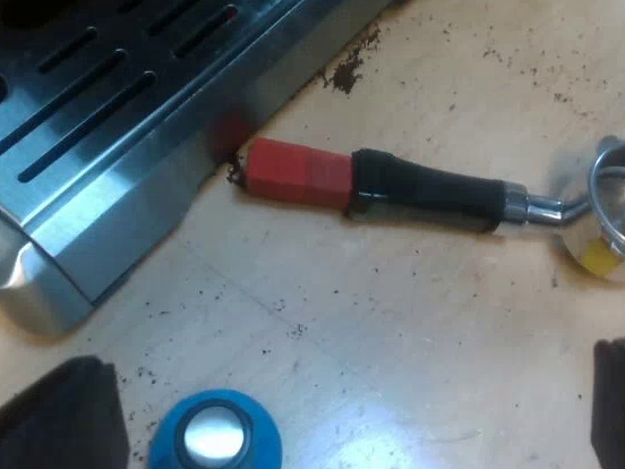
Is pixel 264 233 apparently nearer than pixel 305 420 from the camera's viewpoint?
No

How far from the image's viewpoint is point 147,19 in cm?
29.1

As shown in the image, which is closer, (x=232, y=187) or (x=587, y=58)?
(x=232, y=187)

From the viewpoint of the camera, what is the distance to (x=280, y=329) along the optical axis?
11.84 inches

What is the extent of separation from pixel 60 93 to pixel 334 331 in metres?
0.15

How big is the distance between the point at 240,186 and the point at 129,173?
0.07 meters

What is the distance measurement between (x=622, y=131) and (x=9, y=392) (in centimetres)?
32.1

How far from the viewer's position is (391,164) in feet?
1.01

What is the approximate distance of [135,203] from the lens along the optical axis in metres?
0.27

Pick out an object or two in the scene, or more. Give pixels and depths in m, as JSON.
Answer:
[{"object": "espresso machine", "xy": [137, 193], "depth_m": 0.267}, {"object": "blue tamper", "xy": [213, 442], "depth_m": 0.213}, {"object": "holder", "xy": [419, 189], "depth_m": 0.306}]

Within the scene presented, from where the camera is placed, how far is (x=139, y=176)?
266 millimetres

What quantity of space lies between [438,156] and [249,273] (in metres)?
0.12

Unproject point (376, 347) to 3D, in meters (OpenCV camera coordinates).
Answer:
(0.028, 0.050, 0.302)

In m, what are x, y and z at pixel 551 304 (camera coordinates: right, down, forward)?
(0.112, 0.033, 0.319)

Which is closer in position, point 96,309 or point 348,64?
point 96,309

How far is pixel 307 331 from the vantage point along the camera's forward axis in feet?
0.99

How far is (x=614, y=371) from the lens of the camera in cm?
11.2

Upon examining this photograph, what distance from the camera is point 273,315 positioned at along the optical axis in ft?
0.99
